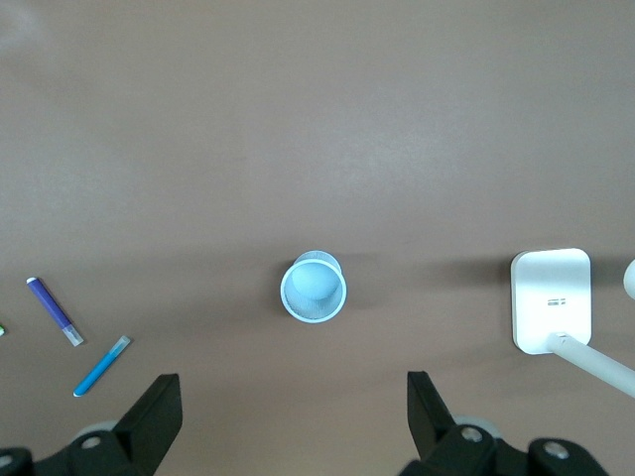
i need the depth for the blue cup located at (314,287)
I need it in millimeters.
Approximately 602 millimeters
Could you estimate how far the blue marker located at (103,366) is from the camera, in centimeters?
Approximately 63 centimeters
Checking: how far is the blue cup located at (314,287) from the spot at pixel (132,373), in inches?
Approximately 13 inches
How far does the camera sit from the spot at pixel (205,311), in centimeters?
Approximately 62 centimeters
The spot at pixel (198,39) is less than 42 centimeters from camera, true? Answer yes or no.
No
